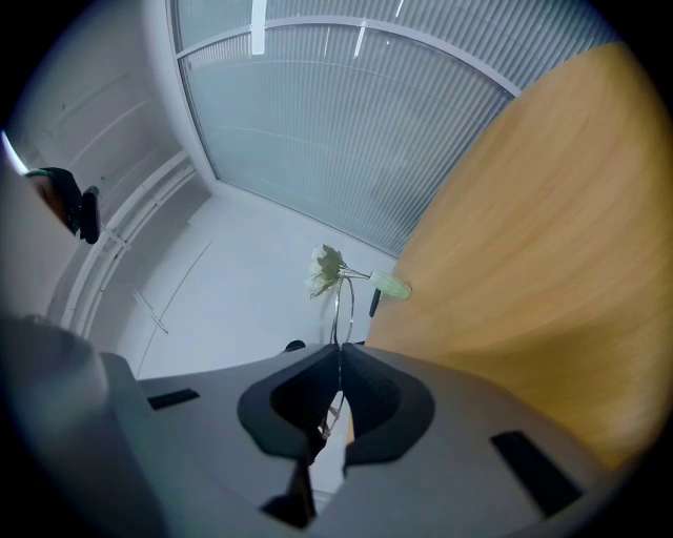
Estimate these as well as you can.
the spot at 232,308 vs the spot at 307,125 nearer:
The spot at 307,125.
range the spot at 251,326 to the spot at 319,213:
97.1 cm.
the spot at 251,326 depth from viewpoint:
106.3 cm.
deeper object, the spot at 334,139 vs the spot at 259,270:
The spot at 259,270.
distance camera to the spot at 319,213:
110.9 cm.
